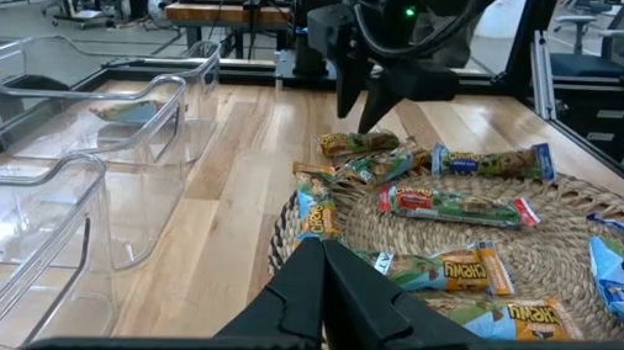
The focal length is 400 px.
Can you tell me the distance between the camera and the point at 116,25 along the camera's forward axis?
4.049 m

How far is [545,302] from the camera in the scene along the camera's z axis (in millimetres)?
269

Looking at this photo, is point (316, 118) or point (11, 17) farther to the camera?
point (11, 17)

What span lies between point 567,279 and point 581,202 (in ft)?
0.443

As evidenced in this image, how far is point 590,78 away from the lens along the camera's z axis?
792 mm

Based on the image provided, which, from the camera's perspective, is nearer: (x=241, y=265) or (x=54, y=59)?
(x=241, y=265)

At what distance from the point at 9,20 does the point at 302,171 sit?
4847 millimetres

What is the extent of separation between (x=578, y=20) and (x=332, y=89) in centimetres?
275.0

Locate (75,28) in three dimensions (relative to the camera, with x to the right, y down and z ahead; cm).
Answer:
(-237.4, -146.9, 391.4)

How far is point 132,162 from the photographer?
286 mm

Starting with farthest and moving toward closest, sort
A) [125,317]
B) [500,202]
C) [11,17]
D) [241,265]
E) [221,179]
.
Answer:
1. [11,17]
2. [221,179]
3. [500,202]
4. [241,265]
5. [125,317]

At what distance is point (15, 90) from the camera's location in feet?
1.529

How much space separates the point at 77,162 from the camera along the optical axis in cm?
23.0

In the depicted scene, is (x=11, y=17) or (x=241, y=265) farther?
(x=11, y=17)

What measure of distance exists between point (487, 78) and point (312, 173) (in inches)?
20.22

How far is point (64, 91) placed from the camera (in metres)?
0.572

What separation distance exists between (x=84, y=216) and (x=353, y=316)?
0.173 metres

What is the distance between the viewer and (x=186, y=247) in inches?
12.64

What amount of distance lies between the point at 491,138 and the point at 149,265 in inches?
18.54

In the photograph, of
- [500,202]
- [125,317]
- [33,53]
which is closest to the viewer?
[125,317]

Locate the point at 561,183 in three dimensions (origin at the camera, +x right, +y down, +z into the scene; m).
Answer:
(0.272, 0.009, 0.447)

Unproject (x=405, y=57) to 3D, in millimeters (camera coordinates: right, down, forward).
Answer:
(84, -107, 371)

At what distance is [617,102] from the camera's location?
2.510ft
